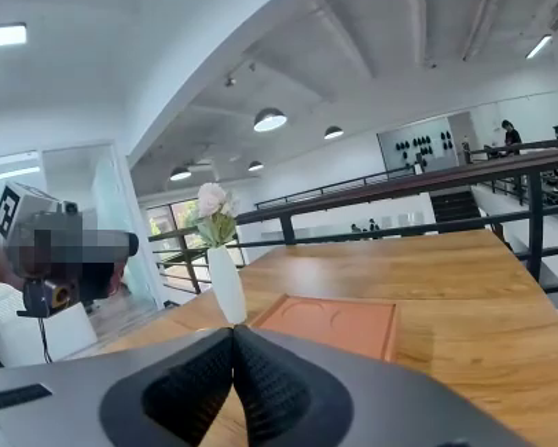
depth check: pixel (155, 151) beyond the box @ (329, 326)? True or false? true
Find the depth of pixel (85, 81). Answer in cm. about 176.9 centimetres
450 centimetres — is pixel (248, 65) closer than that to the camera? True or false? true
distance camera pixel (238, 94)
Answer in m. about 4.011 metres
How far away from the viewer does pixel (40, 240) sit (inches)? about 4.4 inches
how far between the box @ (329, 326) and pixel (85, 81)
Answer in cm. about 374.0 centimetres
